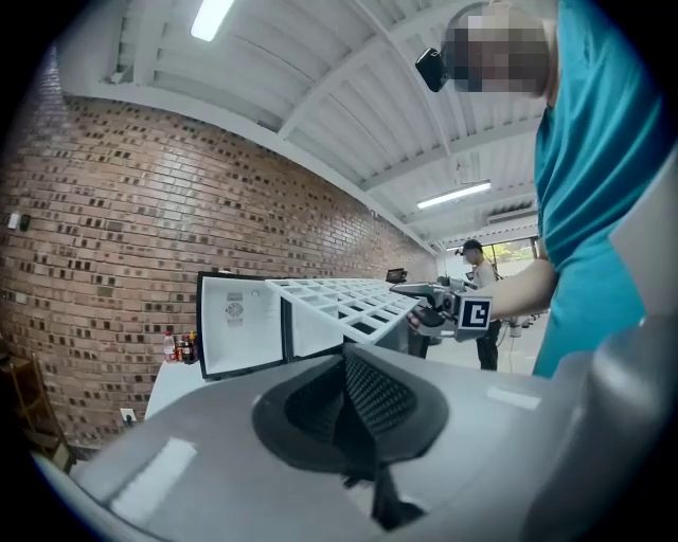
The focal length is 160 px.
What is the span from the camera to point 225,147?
89.9 cm

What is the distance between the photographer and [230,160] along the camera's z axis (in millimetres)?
939

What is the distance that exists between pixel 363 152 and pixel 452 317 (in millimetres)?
2293

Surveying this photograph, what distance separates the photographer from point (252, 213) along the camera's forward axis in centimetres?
106.7

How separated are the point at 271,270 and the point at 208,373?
78.5 centimetres

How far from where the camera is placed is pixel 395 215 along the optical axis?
3.48 m

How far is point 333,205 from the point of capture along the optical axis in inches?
69.68

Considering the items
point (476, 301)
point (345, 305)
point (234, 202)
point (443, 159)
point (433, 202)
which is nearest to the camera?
point (345, 305)

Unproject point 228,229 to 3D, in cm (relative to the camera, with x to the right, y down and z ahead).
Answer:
(-75.8, -27.0, 92.7)

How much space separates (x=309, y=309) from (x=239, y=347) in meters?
0.92

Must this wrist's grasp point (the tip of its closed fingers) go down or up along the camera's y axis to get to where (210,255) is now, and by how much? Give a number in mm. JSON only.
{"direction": "up", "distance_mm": 139}

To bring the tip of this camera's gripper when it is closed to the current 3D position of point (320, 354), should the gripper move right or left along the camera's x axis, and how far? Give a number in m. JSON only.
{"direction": "left", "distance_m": 0.127}

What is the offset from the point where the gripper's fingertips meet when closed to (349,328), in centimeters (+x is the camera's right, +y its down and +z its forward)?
(-0.2, -0.8, 0.9)

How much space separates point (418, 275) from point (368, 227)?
8.271 ft

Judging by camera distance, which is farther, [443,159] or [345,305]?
[443,159]

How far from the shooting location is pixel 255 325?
0.85m

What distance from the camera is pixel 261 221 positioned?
1.11 m

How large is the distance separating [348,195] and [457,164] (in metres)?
1.80

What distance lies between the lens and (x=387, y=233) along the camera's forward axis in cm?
278.7

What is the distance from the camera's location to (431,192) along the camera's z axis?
8.790 ft

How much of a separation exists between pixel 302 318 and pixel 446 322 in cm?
72.8

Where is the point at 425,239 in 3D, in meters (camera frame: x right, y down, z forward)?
(2.532, -0.897, 4.466)

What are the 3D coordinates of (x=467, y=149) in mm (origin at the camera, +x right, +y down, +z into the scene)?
(1554, -1478, 1381)

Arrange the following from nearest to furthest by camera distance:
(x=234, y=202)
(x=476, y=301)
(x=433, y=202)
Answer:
(x=476, y=301) → (x=234, y=202) → (x=433, y=202)

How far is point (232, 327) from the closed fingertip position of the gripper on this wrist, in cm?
92.2

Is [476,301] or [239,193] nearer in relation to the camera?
[476,301]

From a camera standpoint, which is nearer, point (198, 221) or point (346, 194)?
point (198, 221)
